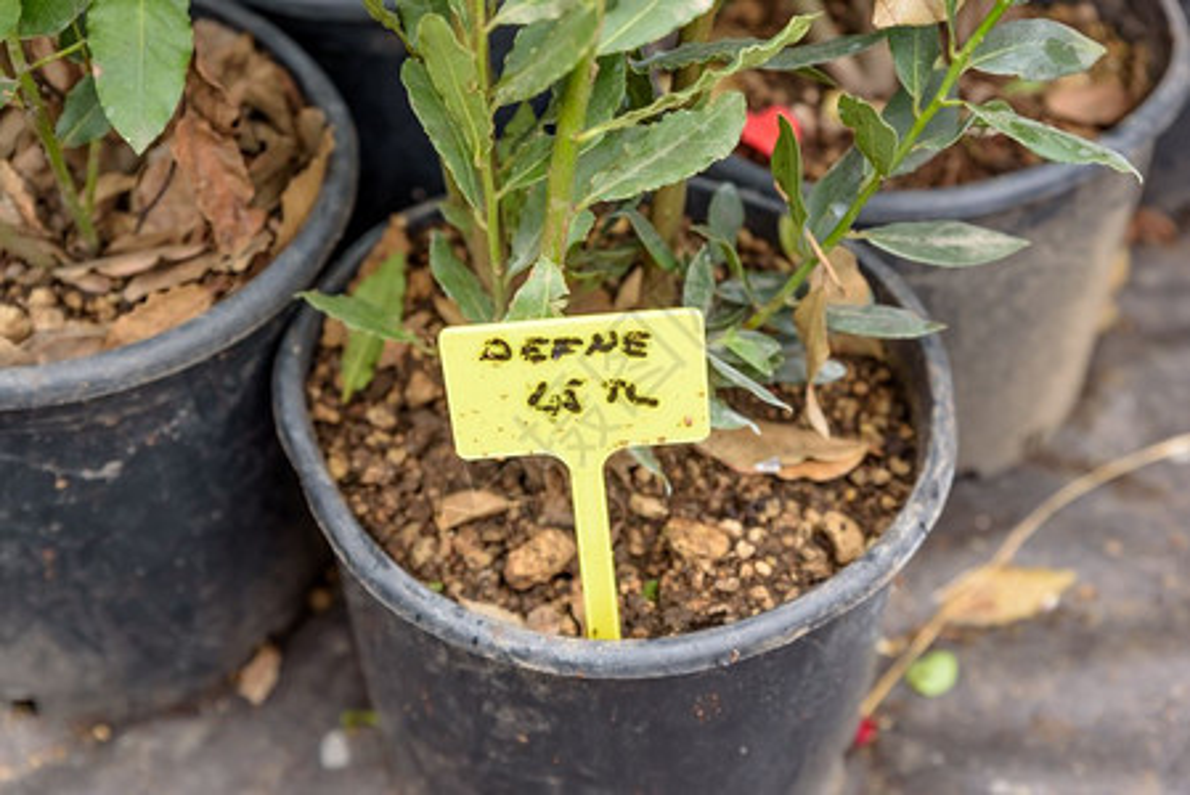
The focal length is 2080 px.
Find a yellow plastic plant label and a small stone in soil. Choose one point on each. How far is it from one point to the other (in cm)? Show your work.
Yellow plastic plant label: pixel (579, 409), depth ≈ 67.5 cm
Small stone in soil: pixel (539, 560), depth ≈ 75.4 cm
Difference in the image plane ≈ 5.7 cm
Depth difference = 75.4 - 67.5 = 7.9 cm
Distance = √(difference in the image plane² + depth difference²) = √(5.7² + 7.9²) = 9.7 cm
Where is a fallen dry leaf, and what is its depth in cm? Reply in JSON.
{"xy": [785, 451], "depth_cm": 77.7}
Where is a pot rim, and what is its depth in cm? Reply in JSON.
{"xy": [608, 653], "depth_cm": 70.2}
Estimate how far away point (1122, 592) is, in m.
0.96
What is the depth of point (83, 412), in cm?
76.6
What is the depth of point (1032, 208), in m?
0.89
